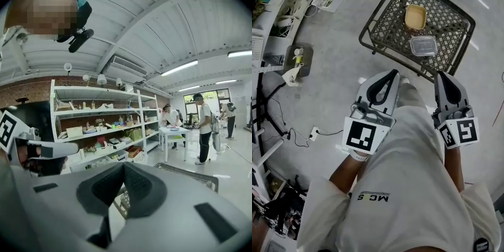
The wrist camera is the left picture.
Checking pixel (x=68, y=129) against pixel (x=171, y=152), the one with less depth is pixel (x=68, y=129).
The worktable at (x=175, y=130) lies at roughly 1.66 metres from the camera.
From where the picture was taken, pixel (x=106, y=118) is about 2.03 metres away.
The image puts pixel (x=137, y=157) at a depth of 1.89 metres.
